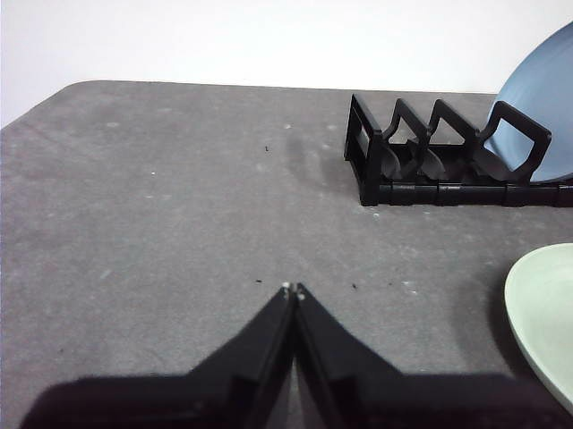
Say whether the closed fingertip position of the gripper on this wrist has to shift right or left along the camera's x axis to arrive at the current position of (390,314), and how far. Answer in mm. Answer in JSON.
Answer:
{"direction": "right", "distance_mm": 68}

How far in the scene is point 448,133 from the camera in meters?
0.58

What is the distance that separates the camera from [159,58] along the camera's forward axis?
0.71 m

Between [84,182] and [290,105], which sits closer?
[84,182]

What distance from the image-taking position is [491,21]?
0.70 m

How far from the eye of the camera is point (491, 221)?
393 mm

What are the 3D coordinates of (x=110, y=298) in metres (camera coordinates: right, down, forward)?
(-0.126, 0.057, 0.281)

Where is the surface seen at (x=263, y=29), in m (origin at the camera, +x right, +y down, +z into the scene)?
(-0.051, -0.317, 0.697)

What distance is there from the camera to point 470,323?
0.28m

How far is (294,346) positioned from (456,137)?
1.734 ft

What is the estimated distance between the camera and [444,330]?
0.898 ft

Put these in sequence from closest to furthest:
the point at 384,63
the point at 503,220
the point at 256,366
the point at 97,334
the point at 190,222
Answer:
the point at 256,366
the point at 97,334
the point at 190,222
the point at 503,220
the point at 384,63

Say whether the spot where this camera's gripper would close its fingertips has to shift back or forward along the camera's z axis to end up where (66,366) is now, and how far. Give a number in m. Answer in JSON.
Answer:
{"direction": "forward", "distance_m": 0.102}

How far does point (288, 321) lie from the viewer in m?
0.11

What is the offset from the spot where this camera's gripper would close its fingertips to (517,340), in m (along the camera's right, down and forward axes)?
(0.133, 0.048, 0.110)

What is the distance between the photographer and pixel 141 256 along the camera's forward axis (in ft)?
1.05

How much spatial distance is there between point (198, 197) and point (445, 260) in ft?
0.77

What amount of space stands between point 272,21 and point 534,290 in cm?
59.1

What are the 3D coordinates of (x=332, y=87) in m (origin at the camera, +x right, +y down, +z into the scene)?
(0.072, -0.237, 0.753)

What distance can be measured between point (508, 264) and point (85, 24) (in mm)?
722

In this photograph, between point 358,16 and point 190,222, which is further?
point 358,16

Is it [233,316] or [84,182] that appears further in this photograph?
[84,182]

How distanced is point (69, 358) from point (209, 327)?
0.08m

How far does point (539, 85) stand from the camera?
1.572ft

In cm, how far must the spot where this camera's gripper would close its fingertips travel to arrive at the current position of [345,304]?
16.5

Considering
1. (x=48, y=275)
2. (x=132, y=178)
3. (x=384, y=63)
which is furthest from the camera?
(x=384, y=63)

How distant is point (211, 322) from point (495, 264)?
9.18 inches
